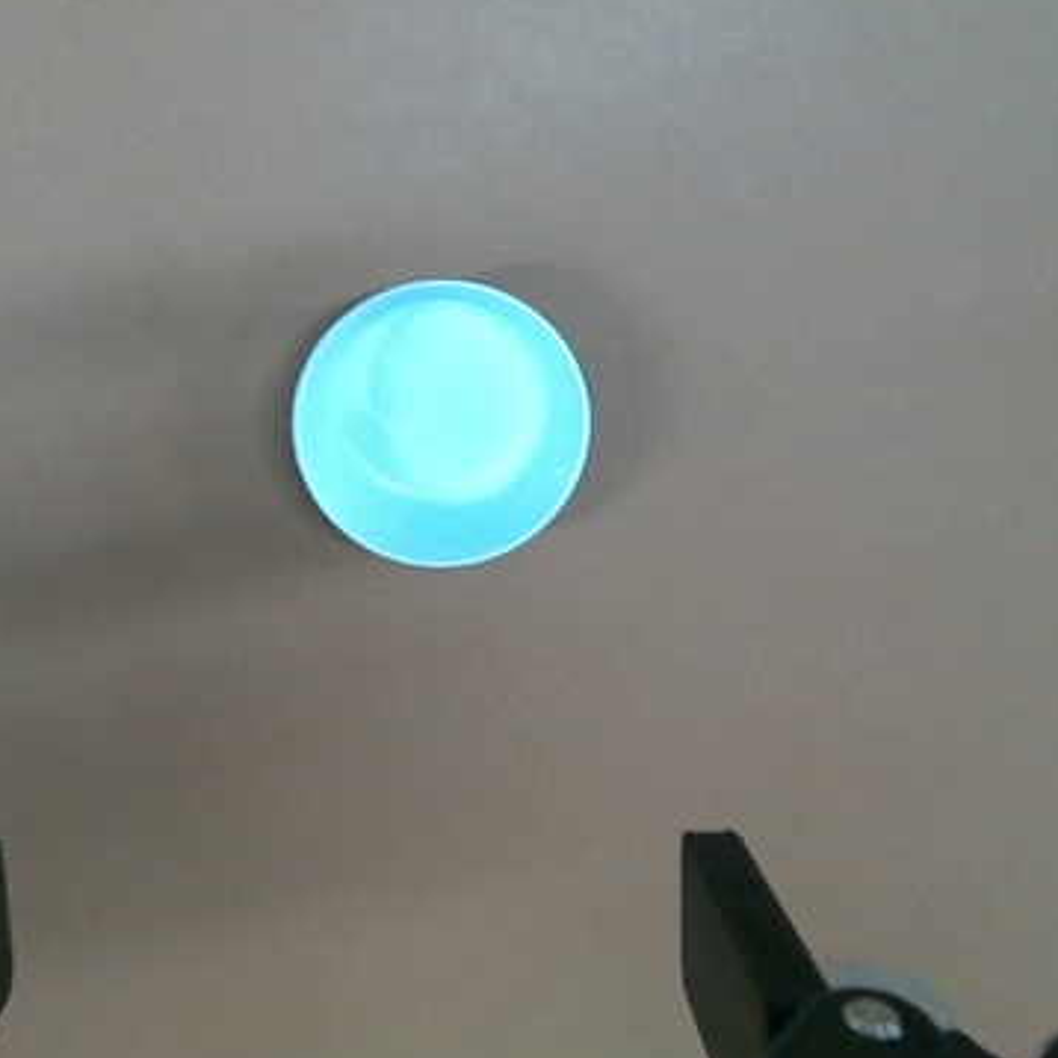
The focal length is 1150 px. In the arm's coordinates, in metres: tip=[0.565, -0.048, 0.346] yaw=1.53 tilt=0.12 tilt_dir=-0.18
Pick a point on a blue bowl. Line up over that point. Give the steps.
Blue bowl: at (444, 406)
Spot straight below the gripper: (402, 388)
Offset right in the picture ≈ 0.018 m
Offset up in the picture ≈ -0.007 m
Picture right, in the arm's axes = (cos(yaw), sin(yaw)) = (cos(1.53), sin(1.53)) = (0.041, 0.999)
Picture up, in the arm's axes = (-sin(yaw), cos(yaw)) = (-0.999, 0.041)
Move = offset right × picture right + offset up × picture up = 0.018 × (0.041, 0.999) + (-0.007) × (-0.999, 0.041) = (0.008, 0.018) m
Goal = tip + move = (0.565, -0.048) + (0.008, 0.018) = (0.573, -0.030) m
Length of the move = √(0.008² + 0.018²) = 0.01970 m
Lined up to begin with (within 0.02 m)? 0.01970 < 0.02, so yes
